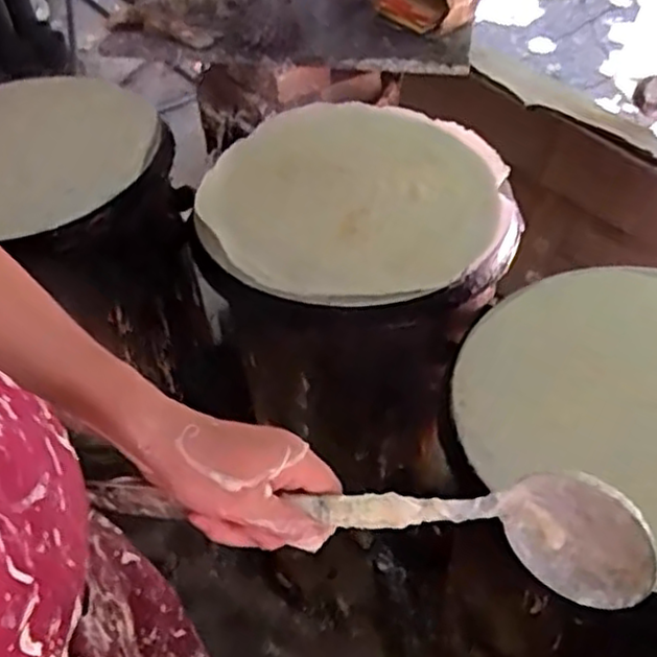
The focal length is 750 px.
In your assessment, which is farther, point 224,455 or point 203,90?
point 203,90

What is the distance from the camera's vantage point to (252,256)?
0.867 meters

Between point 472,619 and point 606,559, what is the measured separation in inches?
18.68

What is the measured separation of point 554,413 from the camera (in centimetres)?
70.6

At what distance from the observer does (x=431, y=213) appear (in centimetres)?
90.3

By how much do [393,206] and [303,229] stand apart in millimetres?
112

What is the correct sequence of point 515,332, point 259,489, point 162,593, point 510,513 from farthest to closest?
point 515,332 > point 162,593 > point 510,513 > point 259,489

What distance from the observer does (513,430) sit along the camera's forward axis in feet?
2.275

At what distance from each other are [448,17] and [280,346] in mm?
682

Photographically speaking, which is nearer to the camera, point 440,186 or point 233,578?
point 440,186

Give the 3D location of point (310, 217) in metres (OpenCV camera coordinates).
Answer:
(-0.022, -0.135, 0.924)

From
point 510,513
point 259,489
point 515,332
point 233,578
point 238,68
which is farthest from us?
point 233,578

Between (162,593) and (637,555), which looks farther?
(162,593)

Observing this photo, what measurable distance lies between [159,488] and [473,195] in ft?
2.042

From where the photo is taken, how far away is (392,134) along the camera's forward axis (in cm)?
102.8

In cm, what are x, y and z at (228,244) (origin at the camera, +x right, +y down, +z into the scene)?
(-11.6, -9.6, 87.3)

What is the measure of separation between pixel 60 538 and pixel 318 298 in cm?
54.0

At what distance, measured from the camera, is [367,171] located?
3.158 feet

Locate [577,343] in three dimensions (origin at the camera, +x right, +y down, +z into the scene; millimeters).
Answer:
(256, 15, 766)

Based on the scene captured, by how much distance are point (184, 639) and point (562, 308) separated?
513 mm

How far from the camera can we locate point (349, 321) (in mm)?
819

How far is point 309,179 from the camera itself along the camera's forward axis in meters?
0.978

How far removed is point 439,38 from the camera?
49.99 inches
